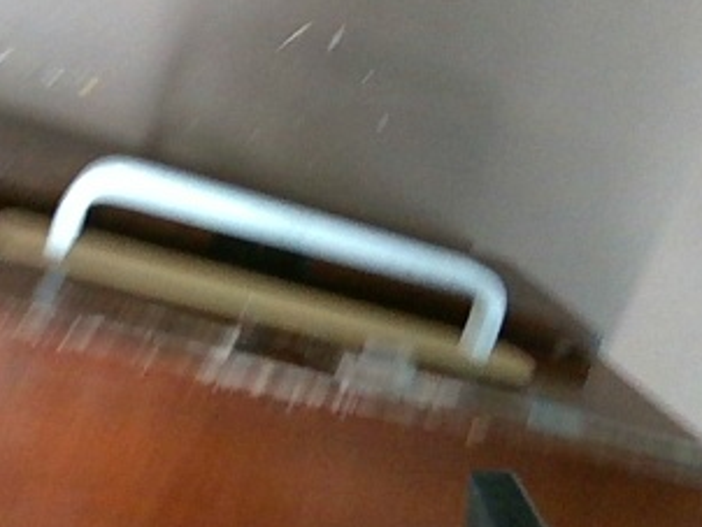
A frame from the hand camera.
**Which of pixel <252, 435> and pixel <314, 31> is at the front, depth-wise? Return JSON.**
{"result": "pixel <252, 435>"}

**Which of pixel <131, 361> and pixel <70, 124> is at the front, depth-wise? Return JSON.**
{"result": "pixel <131, 361>"}

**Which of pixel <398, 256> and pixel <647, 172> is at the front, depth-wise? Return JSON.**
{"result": "pixel <398, 256>"}

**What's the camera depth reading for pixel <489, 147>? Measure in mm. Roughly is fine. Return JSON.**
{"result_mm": 486}

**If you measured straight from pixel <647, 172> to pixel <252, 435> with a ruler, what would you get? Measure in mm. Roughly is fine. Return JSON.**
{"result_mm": 329}

